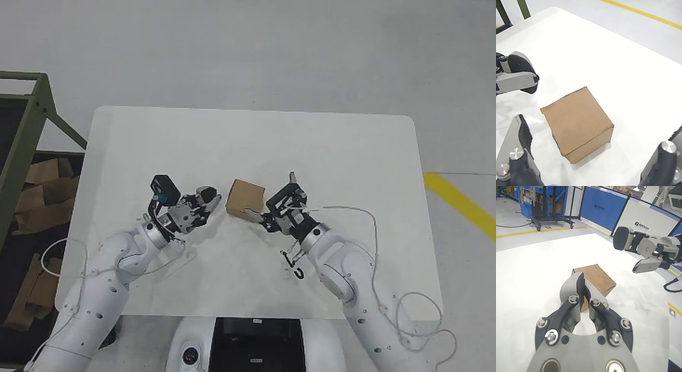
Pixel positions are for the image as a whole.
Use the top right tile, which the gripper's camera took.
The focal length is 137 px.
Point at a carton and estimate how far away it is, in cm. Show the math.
Pixel: (578, 123)
Edge pixels: (553, 138), (604, 111)
Size in pixels = √((604 − 553)² + (138 − 111)²) = 58 px
Actual size ≈ 7.9 cm
Depth = focal length × actual size ÷ size in pixels = 137 × 7.9 ÷ 58 = 18.7 cm
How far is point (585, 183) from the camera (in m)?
0.225
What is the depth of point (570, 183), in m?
0.226
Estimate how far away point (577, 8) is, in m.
1.885
